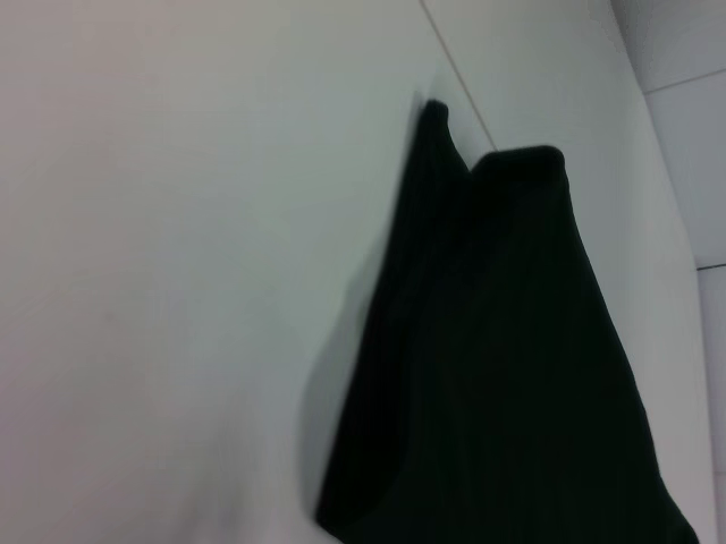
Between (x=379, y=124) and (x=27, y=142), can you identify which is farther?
(x=379, y=124)

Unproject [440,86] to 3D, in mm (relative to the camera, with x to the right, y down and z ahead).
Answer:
(45, -100, 364)

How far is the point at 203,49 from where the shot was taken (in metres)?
0.207

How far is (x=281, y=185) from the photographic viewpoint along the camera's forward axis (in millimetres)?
228

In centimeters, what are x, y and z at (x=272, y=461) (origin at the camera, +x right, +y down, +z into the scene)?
(-2.4, 5.5, 20.4)

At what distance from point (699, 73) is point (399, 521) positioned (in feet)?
3.015

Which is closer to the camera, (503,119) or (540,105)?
(503,119)

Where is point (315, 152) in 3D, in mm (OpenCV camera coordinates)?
(-14, -45, 250)

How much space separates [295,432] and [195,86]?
10.8 cm

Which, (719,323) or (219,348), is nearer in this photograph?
(219,348)

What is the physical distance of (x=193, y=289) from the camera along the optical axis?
18.7cm

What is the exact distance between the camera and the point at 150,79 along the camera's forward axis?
186mm

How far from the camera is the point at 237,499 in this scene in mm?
189

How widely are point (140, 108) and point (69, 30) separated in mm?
24

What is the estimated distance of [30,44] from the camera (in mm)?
156

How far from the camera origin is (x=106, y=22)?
0.579 feet

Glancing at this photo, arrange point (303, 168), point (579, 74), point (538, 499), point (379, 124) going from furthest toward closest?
point (579, 74), point (538, 499), point (379, 124), point (303, 168)

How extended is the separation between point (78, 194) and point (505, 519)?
25.2cm

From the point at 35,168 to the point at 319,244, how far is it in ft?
0.350

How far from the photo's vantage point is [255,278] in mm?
210

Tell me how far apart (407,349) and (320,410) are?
0.198 ft

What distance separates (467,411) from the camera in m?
0.312

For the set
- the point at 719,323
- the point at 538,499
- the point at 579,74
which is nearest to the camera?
the point at 538,499
